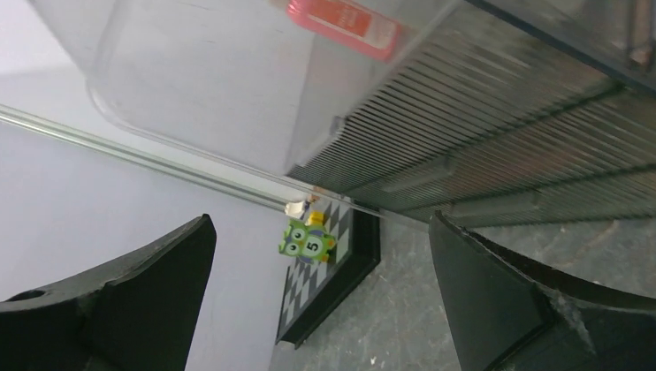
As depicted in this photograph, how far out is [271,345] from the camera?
0.91 meters

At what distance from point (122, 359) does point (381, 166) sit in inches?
7.50

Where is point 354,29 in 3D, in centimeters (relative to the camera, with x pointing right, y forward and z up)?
(2.1, 29.2, 12.0)

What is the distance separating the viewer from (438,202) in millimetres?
285

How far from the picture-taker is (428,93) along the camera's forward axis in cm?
16.2

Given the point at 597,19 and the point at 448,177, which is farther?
the point at 448,177

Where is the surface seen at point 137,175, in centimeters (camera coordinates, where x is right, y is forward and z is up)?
(-47.9, 95.3, 2.6)

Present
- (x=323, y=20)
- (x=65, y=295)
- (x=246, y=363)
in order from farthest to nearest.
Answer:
(x=246, y=363), (x=323, y=20), (x=65, y=295)

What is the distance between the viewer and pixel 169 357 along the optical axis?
0.349 ft

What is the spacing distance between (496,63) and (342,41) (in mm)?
181

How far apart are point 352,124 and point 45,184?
0.95 metres

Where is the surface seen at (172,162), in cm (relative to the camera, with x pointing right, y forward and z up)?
(-39.8, 97.4, 6.1)

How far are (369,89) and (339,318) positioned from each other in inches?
16.74

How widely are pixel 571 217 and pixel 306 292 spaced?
0.42 metres

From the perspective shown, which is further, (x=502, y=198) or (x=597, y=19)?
(x=502, y=198)

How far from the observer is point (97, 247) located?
0.86 metres

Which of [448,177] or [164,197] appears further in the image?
[164,197]

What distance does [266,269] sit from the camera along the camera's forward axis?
0.97 meters

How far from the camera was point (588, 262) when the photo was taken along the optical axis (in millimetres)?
210

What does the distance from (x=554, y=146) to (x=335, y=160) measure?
0.416 ft

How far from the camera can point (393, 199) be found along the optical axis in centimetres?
30.1

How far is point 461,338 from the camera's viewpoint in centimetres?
11.7

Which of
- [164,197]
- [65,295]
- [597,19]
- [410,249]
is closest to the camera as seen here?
[65,295]
